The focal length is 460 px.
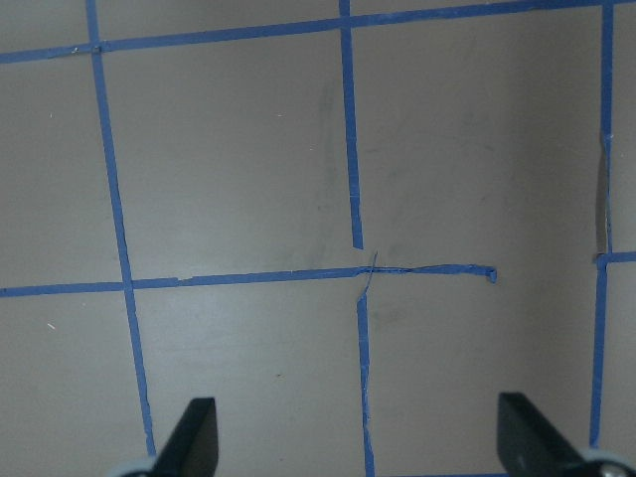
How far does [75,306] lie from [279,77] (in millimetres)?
323

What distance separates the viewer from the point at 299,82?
0.436 m

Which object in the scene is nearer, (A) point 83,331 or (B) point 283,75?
(B) point 283,75

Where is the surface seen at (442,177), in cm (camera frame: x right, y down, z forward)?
(11.9, -6.0, 44.4)

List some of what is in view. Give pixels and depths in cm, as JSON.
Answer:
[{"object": "table", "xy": [248, 178], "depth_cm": 45.6}]

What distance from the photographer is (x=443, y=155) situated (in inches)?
17.34

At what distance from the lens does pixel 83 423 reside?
20.49 inches

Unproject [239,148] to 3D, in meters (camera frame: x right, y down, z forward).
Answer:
(-0.077, -0.090, 0.452)

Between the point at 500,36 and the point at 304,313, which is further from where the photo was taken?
the point at 304,313

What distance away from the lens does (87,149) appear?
461 millimetres

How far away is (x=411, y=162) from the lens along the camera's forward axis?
44.4 cm

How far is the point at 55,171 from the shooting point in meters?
0.467

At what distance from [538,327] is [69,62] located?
1.748 feet

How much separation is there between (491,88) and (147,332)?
42.3cm

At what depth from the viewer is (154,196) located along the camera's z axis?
1.528 feet

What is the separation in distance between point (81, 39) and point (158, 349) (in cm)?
32.0

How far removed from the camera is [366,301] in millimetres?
472

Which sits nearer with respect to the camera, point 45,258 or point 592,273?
point 592,273
